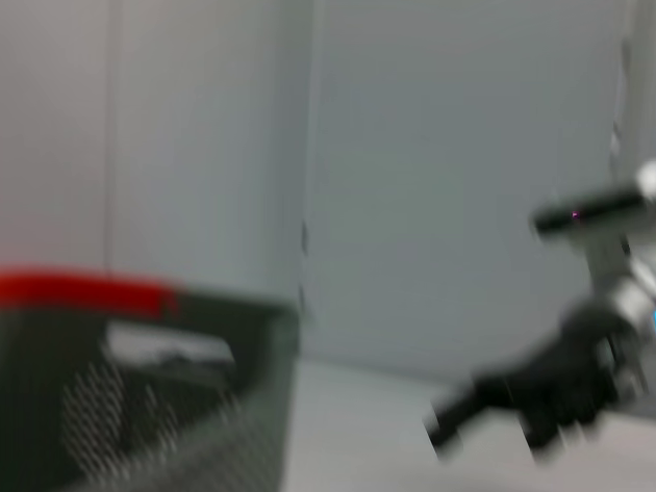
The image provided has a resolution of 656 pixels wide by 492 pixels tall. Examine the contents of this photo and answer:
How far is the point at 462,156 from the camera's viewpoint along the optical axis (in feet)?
2.710

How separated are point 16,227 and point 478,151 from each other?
55.7cm

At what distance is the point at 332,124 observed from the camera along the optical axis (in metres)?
0.883

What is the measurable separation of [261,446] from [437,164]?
0.574 m

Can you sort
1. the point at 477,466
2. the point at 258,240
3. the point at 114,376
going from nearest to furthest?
1. the point at 114,376
2. the point at 477,466
3. the point at 258,240

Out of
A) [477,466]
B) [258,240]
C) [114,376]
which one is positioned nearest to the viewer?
[114,376]

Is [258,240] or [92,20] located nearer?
[92,20]

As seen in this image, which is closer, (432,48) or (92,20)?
(92,20)

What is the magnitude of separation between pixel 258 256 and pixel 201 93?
0.738 ft

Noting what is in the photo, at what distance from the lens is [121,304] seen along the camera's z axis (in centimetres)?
45.7

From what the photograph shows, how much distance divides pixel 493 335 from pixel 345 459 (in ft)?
1.026

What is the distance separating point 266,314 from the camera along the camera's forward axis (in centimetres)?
40.4

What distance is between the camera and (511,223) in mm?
812

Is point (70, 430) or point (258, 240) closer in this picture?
point (70, 430)

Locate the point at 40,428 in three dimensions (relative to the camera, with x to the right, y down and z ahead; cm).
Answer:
(-21.4, 13.5, 47.3)

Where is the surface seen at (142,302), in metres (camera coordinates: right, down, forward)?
(-0.132, 0.040, 0.451)

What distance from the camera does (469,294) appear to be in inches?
32.95

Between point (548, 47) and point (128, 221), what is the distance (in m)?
0.540

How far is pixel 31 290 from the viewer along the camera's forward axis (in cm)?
46.8

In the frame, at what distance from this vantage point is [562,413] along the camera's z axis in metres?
0.423

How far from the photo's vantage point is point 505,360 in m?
0.829

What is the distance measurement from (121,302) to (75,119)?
0.165m

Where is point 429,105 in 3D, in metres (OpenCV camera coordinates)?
(0.133, -0.184, 0.835)
